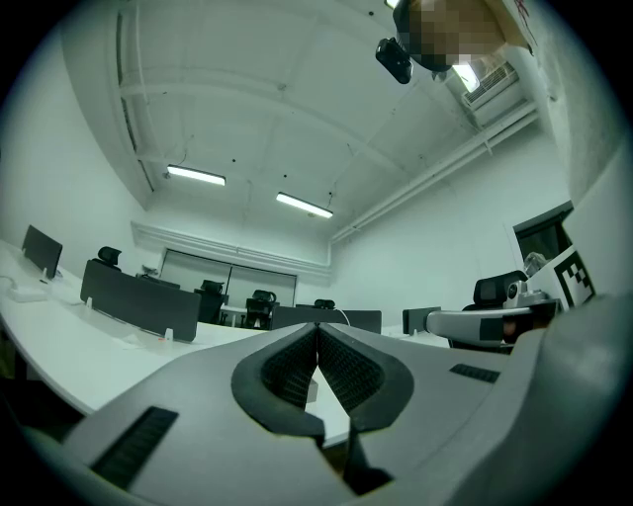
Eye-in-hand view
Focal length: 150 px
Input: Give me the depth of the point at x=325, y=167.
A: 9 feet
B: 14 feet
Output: A
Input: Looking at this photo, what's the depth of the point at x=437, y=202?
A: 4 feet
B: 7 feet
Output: B
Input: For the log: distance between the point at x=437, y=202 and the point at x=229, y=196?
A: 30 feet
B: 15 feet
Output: B
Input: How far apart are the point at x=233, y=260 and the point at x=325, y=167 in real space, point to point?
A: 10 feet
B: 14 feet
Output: A
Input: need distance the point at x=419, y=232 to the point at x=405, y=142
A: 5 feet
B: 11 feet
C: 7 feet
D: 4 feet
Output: A
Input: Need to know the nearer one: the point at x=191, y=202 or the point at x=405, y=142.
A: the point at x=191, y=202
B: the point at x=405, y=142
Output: B
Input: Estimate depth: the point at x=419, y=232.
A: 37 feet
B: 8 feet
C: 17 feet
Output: B
